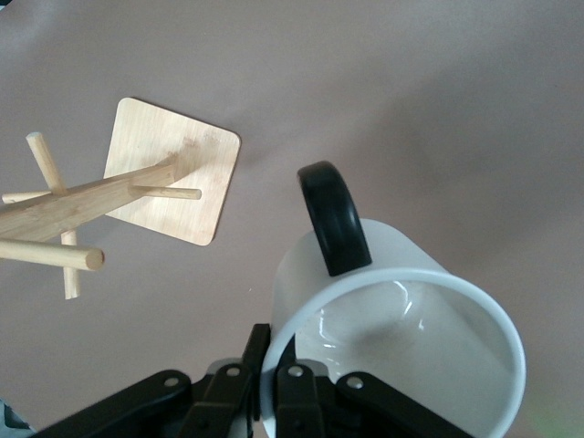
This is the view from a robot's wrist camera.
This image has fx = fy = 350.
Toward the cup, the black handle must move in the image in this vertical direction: down.
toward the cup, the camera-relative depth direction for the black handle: farther
